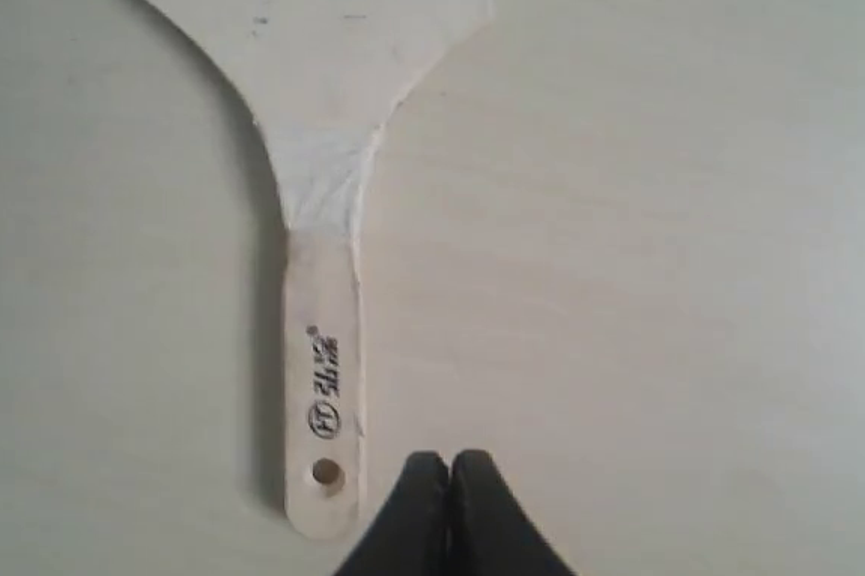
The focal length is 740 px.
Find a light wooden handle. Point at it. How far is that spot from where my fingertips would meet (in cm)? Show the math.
Where the fingertips would meet: pixel (455, 508), depth ~ 12.0 cm
Light wooden handle: pixel (322, 292), depth ~ 21.9 cm
Forward = object depth - fingertip depth = 21.9 - 12.0 = 9.9 cm
Right of the fingertips ~ -3.8 cm
Down from the fingertips ~ -3.6 cm
Total distance = sqrt(forward**2 + right**2 + down**2) = sqrt(9.9**2 + (-3.8)**2 + (-3.6)**2) = 11.2 cm
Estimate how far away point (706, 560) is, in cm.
25.9
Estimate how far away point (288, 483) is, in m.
0.236
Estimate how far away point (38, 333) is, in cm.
23.5
